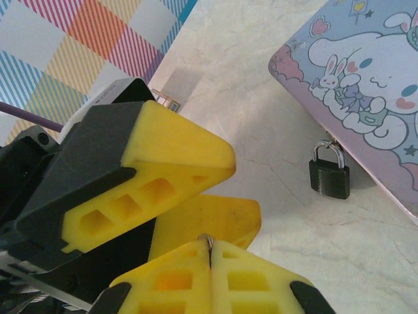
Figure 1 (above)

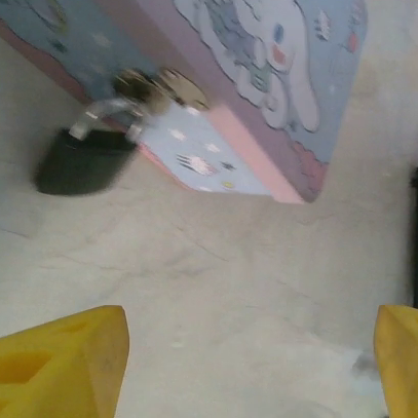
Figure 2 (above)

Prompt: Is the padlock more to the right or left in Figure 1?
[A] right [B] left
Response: [A]

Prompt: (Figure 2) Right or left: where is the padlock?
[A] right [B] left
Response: [B]

